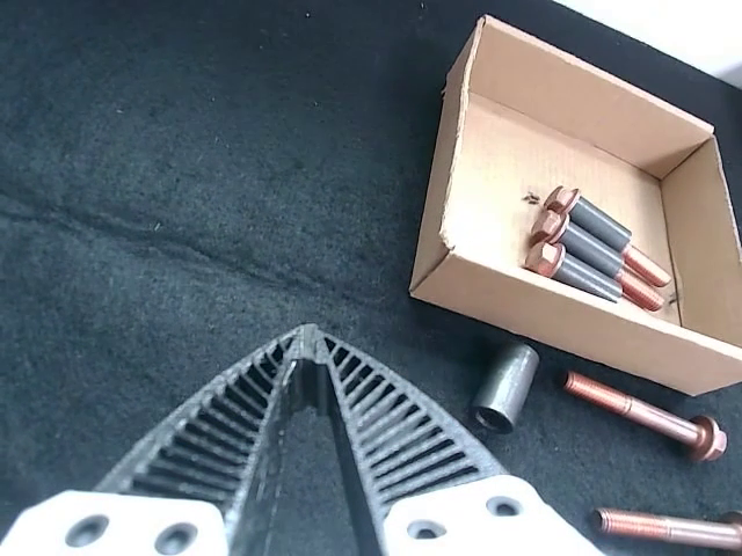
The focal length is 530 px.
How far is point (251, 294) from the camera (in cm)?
19.9
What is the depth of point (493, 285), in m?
0.200
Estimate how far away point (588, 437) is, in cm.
22.0
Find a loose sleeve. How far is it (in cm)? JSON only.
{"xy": [507, 386], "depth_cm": 20.4}
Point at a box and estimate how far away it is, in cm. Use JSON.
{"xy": [545, 306], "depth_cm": 20.6}
